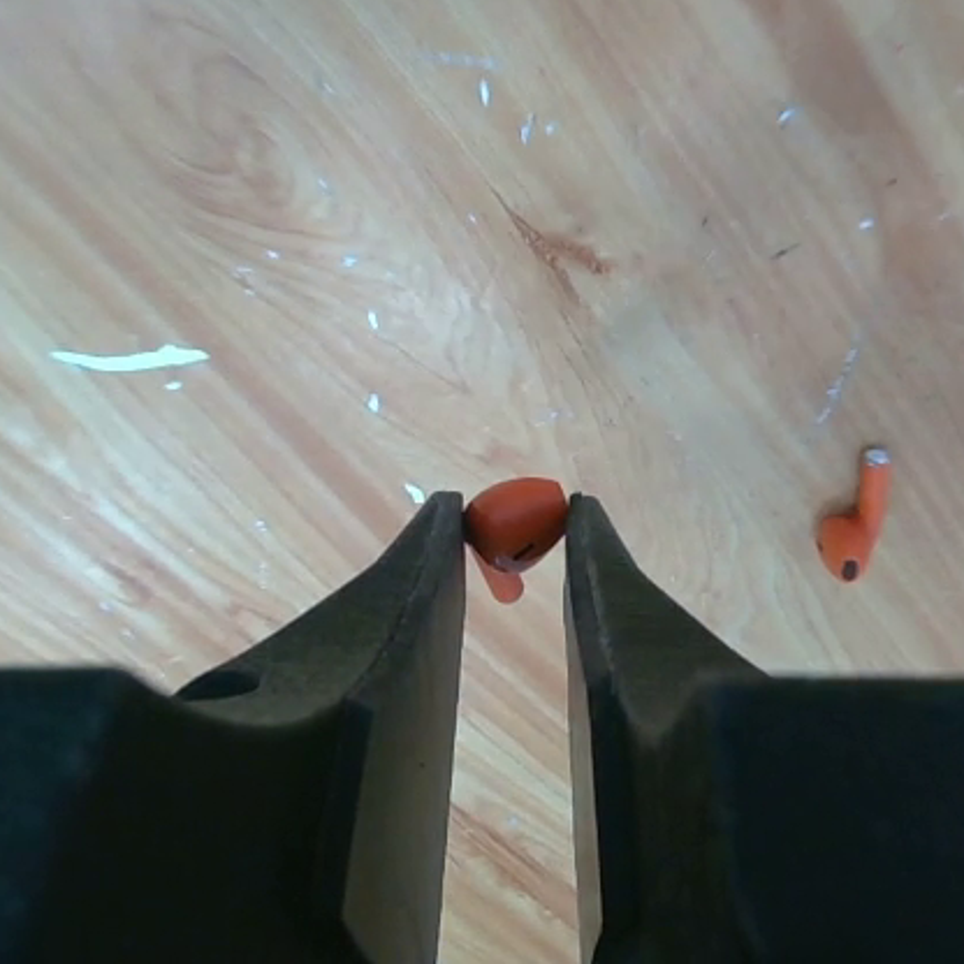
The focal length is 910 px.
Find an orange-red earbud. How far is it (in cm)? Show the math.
Pixel: (844, 536)
Opposite edges: (834, 577), (877, 447)
Size in the image = √((877 − 834)² + (577 − 447)²) = 137 px
Physical size ≈ 3.3 cm
Depth = focal length × physical size ÷ size in the image = 910 × 3.3 ÷ 137 = 21.9 cm
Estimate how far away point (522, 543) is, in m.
0.136
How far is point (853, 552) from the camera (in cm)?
21.4
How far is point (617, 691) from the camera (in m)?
0.072
